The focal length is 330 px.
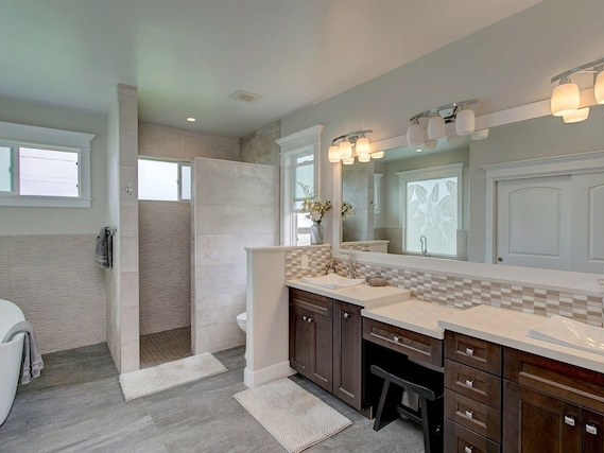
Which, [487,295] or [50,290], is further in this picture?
[50,290]

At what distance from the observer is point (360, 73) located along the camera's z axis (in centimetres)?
277

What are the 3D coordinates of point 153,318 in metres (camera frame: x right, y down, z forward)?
(-1.91, 1.19, 4.27)

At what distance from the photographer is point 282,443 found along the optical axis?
211 cm

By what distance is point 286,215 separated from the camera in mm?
4037

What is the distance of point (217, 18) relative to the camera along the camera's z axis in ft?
6.72

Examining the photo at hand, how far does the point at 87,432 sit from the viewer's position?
2285mm

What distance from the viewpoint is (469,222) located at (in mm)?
2212

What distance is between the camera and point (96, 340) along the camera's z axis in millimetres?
3919

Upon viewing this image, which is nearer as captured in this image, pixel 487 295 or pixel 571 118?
pixel 571 118

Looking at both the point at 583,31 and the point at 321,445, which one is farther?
the point at 321,445

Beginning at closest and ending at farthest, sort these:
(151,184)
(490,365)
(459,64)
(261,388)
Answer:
(490,365)
(459,64)
(261,388)
(151,184)

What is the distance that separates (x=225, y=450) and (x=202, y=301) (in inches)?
68.5

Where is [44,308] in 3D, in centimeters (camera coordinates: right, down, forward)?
(-278, 88, 362)

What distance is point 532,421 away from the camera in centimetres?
139

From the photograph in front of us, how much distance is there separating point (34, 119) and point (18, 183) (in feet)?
2.30

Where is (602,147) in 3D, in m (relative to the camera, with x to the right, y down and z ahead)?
(1.58, -0.41, 1.66)

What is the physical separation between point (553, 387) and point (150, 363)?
132 inches

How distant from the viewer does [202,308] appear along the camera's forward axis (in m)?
3.59

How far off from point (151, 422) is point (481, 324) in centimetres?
232

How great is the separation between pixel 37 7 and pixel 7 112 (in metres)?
2.08

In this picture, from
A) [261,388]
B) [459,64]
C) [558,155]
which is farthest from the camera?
[261,388]

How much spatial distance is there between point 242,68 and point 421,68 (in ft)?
4.69
